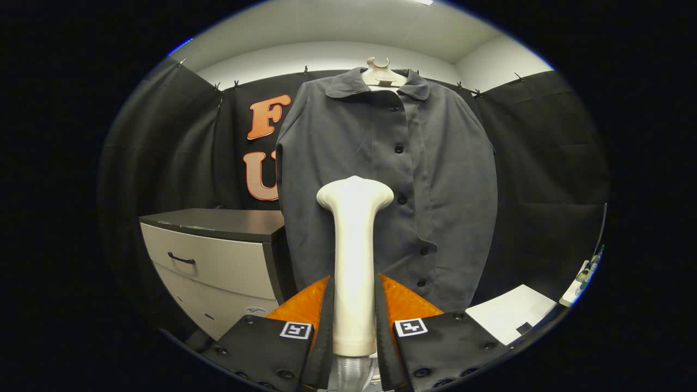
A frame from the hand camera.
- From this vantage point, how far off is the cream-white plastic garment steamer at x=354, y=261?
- 0.137 metres.
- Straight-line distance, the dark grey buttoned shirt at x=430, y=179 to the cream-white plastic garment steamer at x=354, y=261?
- 0.234 metres.
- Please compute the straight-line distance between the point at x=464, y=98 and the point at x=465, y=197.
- 1.362 metres.
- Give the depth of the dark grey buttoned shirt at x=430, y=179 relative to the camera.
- 0.296 metres.
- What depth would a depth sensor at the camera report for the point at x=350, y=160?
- 0.294 metres.
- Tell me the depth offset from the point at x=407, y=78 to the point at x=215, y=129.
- 0.500 metres.
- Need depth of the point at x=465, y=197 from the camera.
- 0.287 metres.
